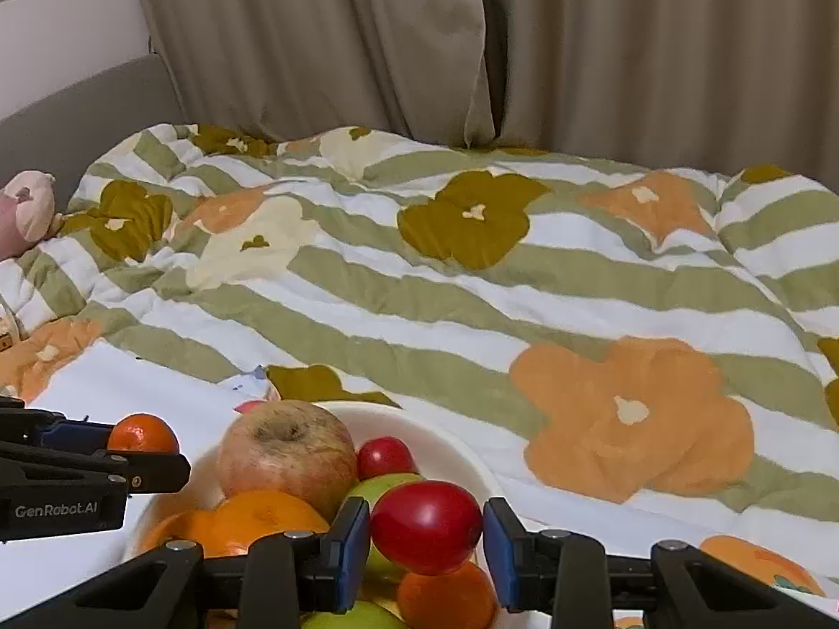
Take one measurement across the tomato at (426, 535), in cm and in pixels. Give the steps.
Real span ~ 2.6 cm
Opposite edges: (426, 481), (426, 575)
Span in pixels = 575 - 481 = 94 px
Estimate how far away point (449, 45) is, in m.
0.92
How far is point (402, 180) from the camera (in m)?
1.03
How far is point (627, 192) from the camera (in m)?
0.87
